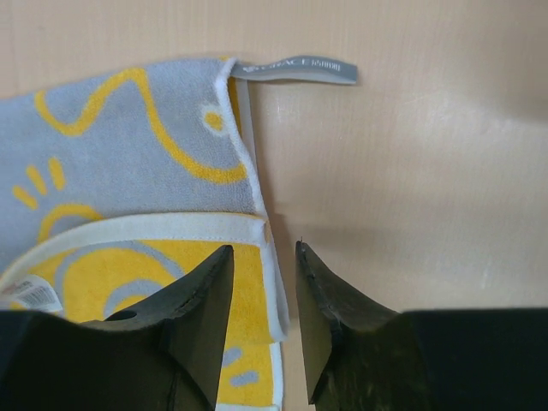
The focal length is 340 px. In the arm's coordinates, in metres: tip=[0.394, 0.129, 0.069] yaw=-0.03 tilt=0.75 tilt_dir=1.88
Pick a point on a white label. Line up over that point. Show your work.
White label: at (31, 291)
Going straight down, the gripper lands at: (288, 229)
Error right in the picture ≈ -0.175 m
Error up in the picture ≈ -0.048 m
Picture right, in the arm's axes = (cos(yaw), sin(yaw)) = (cos(-0.03), sin(-0.03)) = (1.000, -0.030)
Picture up, in the arm's axes = (-sin(yaw), cos(yaw)) = (0.030, 1.000)
Move = error right * picture right + error up * picture up = -0.175 * (1.000, -0.030) + (-0.048) * (0.030, 1.000) = (-0.176, -0.043) m
New position = tip + move = (0.394, 0.129) + (-0.176, -0.043) = (0.218, 0.086) m
Length of the move = sqrt((-0.176)^2 + (-0.043)^2) = 0.181 m
Lined up before moving (within 0.02 m)? 0.181 >= 0.02, so no
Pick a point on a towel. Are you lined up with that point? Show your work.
Towel: at (135, 151)
Going straight down, the gripper lands at: (288, 229)
Error right in the picture ≈ -0.087 m
Error up in the picture ≈ 0.043 m
Picture right, in the arm's axes = (cos(yaw), sin(yaw)) = (cos(-0.03), sin(-0.03)) = (1.000, -0.030)
Picture up, in the arm's axes = (-sin(yaw), cos(yaw)) = (0.030, 1.000)
Move = error right * picture right + error up * picture up = -0.087 * (1.000, -0.030) + 0.043 * (0.030, 1.000) = (-0.086, 0.046) m
New position = tip + move = (0.394, 0.129) + (-0.086, 0.046) = (0.308, 0.175) m
Length of the move = sqrt((-0.086)^2 + 0.046^2) = 0.098 m
Lined up (within 0.02 m)? 0.098 >= 0.02, so no
